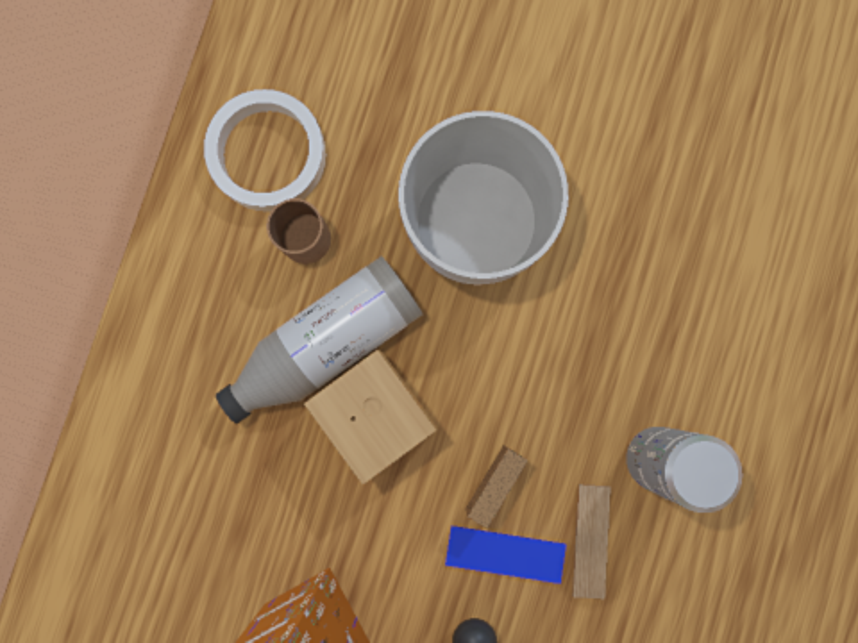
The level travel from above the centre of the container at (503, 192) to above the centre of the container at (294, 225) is 144 millimetres.
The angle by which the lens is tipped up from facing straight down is 4°.
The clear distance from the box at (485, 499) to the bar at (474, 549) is 9 millimetres.
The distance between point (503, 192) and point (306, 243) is 170 millimetres.
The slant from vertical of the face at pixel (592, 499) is 90°.
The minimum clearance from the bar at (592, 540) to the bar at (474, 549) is 8 millimetres.
